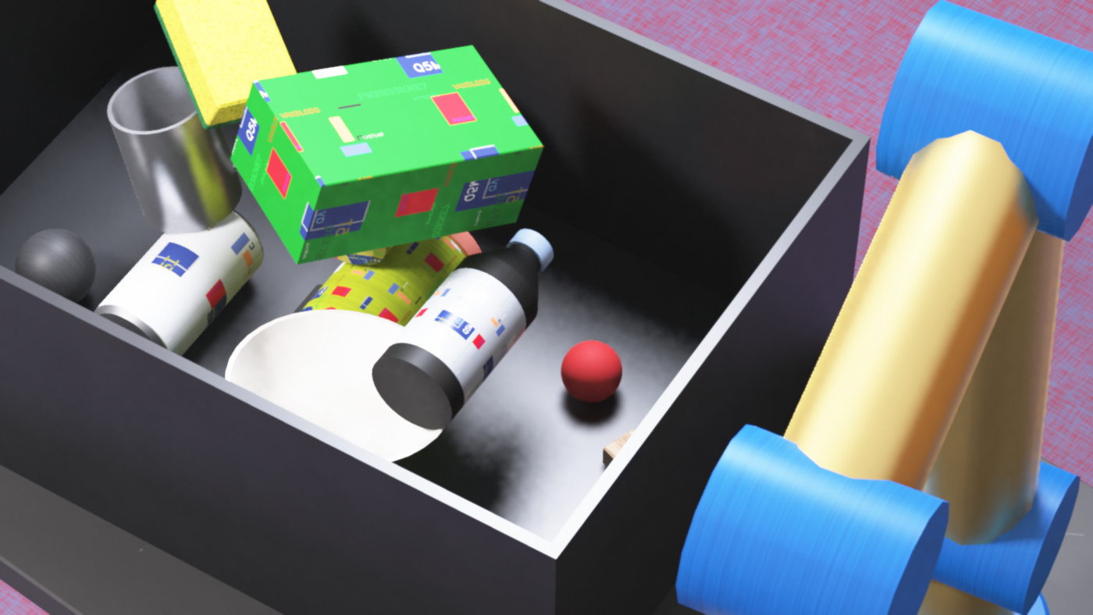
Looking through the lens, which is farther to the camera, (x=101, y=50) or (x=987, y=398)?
(x=101, y=50)

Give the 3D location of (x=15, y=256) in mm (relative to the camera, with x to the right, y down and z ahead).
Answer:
(-383, -37, 2469)

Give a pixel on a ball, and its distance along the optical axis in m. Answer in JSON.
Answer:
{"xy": [591, 371], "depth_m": 2.358}

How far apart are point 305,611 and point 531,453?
0.677ft

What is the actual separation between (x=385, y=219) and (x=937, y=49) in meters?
0.59

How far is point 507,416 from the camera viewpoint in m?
2.38

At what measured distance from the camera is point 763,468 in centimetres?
163.5

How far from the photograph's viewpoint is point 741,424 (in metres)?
2.27

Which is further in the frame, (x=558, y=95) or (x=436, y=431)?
(x=558, y=95)

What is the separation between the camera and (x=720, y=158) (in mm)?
2345

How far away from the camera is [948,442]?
200.1 centimetres

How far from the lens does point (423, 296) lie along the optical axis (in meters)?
2.35

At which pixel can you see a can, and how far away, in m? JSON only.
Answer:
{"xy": [185, 282], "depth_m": 2.375}

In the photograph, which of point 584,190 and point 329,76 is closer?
point 329,76

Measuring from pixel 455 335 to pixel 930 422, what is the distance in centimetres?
61.6

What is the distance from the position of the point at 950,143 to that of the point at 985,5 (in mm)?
2249

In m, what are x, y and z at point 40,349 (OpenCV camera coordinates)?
(-0.327, 0.027, 2.209)

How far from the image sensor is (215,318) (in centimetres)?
243.4

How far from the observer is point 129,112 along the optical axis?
2.39m
